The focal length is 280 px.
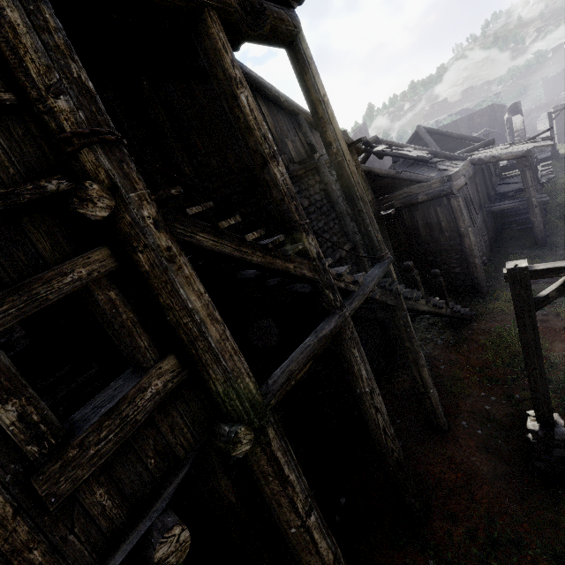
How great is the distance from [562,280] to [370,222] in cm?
333

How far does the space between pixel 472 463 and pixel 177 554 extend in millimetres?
7270

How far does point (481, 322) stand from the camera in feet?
36.5

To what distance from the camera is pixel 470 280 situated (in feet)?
42.2

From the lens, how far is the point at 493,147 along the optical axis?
54.0ft

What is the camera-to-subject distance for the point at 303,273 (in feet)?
14.5

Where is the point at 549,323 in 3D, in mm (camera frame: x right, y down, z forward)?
(9335, 1435, 9875)

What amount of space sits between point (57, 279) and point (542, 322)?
13.6m

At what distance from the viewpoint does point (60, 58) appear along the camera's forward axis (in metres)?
2.41

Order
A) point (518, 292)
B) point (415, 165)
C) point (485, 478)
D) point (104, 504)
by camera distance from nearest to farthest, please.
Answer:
point (104, 504) < point (518, 292) < point (485, 478) < point (415, 165)

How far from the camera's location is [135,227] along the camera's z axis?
8.80 feet

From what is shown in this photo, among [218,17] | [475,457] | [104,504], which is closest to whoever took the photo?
[104,504]

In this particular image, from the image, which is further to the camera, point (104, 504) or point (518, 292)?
point (518, 292)

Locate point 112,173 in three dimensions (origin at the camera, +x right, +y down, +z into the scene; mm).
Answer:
(-1556, -998, 2586)

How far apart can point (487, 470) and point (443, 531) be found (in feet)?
5.84

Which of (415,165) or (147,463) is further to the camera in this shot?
(415,165)

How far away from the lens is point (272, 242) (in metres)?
3.89

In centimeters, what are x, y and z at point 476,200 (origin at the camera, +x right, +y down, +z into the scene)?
(1042, -439, 1520)

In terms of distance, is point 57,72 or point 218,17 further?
point 218,17

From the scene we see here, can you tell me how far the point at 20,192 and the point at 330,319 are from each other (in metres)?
4.05

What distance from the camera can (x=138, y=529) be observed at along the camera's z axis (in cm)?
238

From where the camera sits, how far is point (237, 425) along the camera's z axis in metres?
3.04

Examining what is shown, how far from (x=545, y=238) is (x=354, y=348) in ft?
52.8
